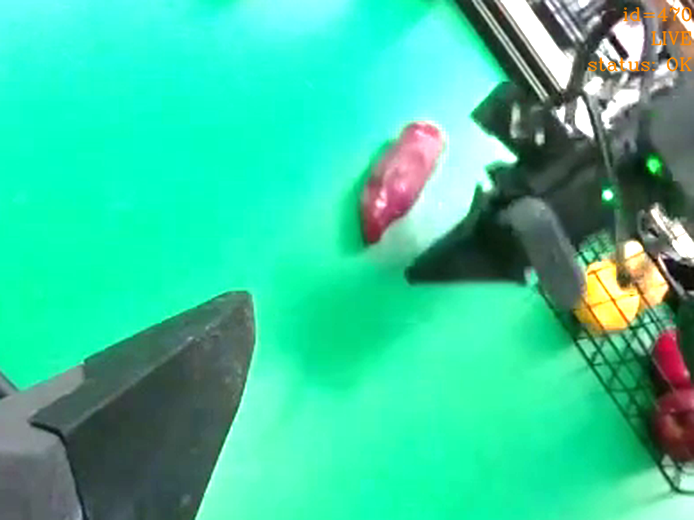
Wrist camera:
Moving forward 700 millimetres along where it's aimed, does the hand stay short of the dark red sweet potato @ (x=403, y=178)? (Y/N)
N

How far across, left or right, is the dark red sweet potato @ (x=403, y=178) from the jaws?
Estimate: 24 millimetres to the left.

